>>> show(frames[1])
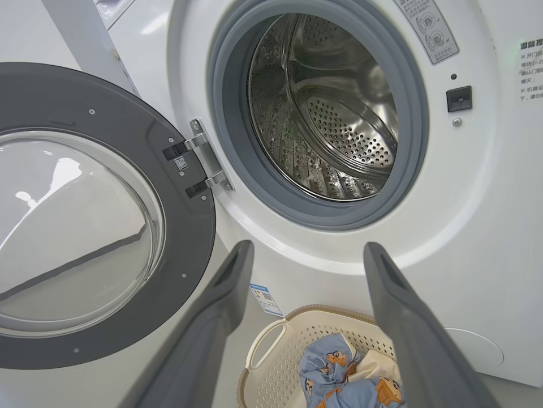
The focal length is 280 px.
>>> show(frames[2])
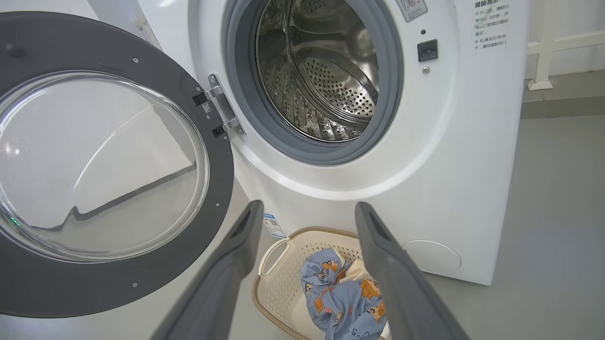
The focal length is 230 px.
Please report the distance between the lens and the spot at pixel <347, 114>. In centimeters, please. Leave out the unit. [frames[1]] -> 65.1
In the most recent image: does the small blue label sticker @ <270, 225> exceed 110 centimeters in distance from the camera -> No
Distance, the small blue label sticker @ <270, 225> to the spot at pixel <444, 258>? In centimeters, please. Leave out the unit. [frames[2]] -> 46.9
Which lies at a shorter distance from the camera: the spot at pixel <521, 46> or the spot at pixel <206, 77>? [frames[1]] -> spot at pixel <521, 46>
